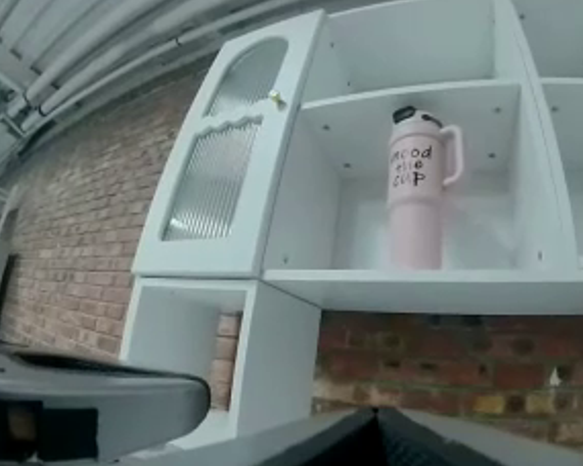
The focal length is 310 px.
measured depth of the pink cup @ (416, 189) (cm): 38
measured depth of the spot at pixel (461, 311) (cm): 47
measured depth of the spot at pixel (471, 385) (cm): 48
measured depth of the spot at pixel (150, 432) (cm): 11
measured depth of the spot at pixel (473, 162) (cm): 56
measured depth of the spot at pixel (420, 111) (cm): 48
